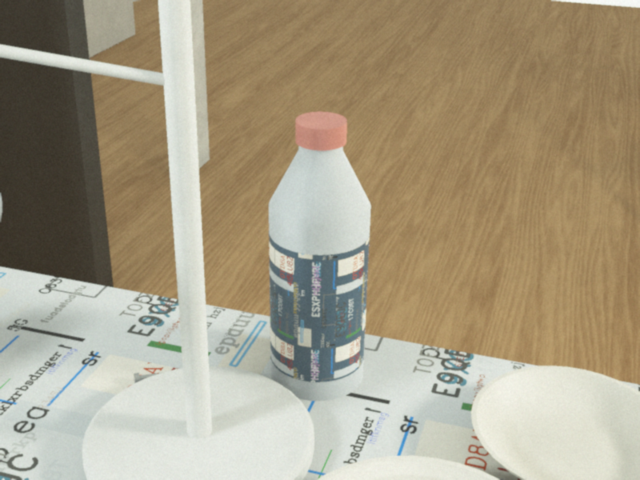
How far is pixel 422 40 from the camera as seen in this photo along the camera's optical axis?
3.683 meters

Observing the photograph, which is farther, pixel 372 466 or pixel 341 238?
pixel 341 238

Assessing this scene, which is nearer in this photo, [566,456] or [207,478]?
[207,478]

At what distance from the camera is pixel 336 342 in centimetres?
55.6

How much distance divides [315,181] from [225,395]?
0.148 meters

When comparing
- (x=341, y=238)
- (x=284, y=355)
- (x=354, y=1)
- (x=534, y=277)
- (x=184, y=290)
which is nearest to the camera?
(x=184, y=290)

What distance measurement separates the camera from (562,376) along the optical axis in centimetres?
57.2

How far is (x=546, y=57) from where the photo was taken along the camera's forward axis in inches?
137.37

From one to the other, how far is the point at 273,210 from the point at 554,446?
220 mm

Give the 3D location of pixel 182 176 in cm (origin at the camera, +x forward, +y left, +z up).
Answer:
(44.2, 6.9, 3.2)

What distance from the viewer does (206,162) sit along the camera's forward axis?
2.487 metres

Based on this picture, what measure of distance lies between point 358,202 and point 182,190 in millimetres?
123

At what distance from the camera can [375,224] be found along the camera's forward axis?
2161mm

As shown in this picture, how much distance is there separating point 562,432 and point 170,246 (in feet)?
5.194

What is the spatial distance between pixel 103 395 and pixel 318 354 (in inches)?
5.65

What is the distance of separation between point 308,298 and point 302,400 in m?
0.077

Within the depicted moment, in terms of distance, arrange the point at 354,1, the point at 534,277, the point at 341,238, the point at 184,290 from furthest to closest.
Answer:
the point at 354,1 → the point at 534,277 → the point at 341,238 → the point at 184,290

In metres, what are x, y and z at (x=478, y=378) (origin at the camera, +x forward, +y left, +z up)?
(0.599, -0.107, -0.093)

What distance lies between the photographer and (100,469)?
19.49 inches

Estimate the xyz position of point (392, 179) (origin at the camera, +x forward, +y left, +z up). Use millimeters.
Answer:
(2404, -195, 163)

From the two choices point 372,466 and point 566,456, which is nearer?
point 372,466

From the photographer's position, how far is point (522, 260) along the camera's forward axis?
6.599 ft

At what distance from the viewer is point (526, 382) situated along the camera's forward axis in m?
0.570
